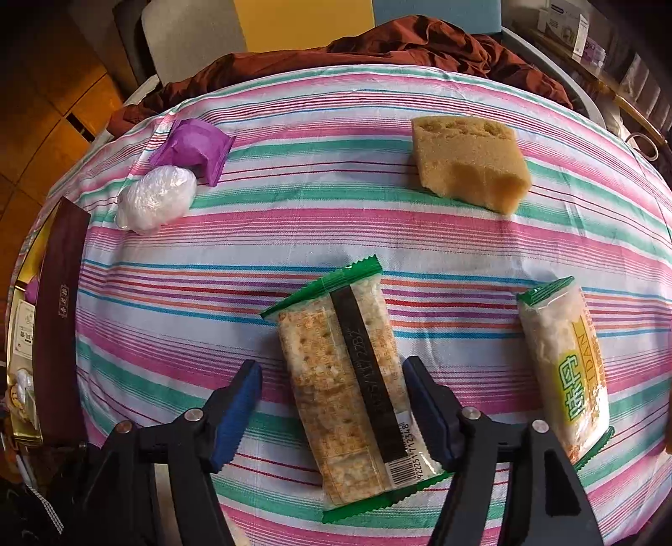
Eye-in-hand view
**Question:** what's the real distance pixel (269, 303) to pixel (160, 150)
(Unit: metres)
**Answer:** ~0.151 metres

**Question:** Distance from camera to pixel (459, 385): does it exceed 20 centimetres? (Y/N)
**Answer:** N

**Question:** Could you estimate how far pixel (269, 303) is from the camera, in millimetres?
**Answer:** It's about 133 millimetres away.

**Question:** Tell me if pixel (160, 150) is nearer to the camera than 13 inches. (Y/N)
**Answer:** Y

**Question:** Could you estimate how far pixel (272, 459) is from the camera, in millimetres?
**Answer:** Around 106 millimetres.

